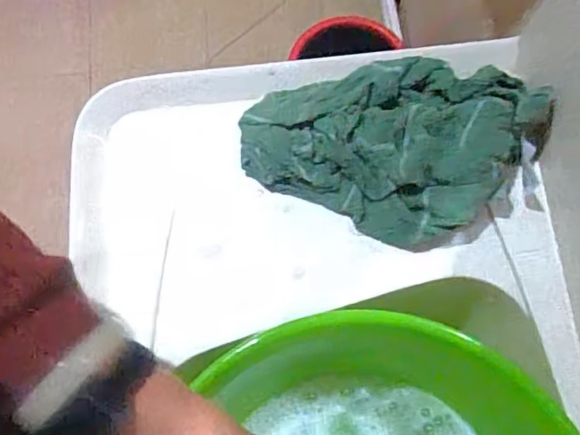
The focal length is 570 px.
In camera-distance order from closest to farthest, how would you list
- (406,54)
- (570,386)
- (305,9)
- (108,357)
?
1. (108,357)
2. (570,386)
3. (406,54)
4. (305,9)

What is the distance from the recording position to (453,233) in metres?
0.480

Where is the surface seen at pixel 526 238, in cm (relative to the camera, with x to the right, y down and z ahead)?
(19.7, 1.7, 47.8)

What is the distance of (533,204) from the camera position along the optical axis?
480 mm

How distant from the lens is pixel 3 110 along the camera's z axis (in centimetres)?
160.5

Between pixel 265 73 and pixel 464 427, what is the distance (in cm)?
37.6

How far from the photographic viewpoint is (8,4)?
4.965 ft

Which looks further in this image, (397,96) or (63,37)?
(63,37)

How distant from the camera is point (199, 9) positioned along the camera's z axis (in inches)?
61.05

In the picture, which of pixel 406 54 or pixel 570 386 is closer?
pixel 570 386

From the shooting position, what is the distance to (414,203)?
0.469 meters

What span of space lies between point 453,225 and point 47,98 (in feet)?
4.793

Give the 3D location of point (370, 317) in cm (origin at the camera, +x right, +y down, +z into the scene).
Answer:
(6.4, 7.9, 45.3)

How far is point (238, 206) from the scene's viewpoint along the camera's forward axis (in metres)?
0.510

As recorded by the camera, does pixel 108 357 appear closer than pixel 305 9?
Yes

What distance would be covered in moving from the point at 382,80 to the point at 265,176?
0.431ft

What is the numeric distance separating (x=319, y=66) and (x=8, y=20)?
1.334 metres

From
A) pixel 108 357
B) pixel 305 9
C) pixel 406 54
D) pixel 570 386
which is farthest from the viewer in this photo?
pixel 305 9

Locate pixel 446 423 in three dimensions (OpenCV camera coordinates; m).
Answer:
(0.148, 0.195, 0.542)

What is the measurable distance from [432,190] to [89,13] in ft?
4.520

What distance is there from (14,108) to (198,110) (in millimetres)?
1311

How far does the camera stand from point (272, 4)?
1511mm

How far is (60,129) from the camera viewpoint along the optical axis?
1668mm
